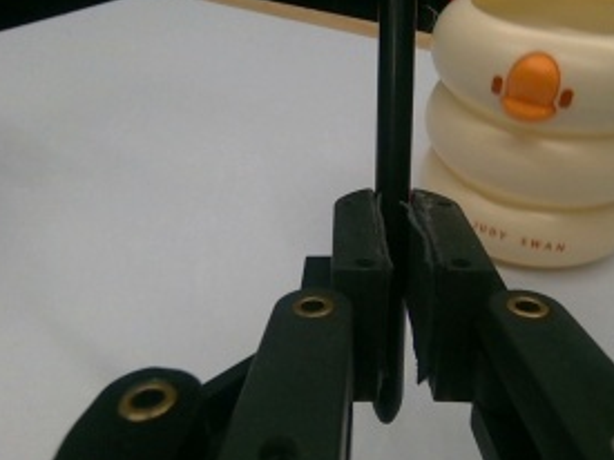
The camera's distance to the black rod at pixel [394, 121] comes out to 83 mm.
Taking pixel [210, 436] as the reference, pixel [97, 25] is farther away by 442 mm.
The Euclidean distance from the black rod at pixel [394, 121] to pixel [97, 25] measures 507 mm.
Pixel [117, 244] is farther from the camera than pixel [373, 434] by 81 mm.
Between pixel [356, 141] and pixel [41, 436], the object deeper in the scene is pixel [356, 141].
The range from the camera to pixel [557, 72] is 145 mm.
The distance of pixel [356, 141] from pixel [210, 436] is about 257 mm.
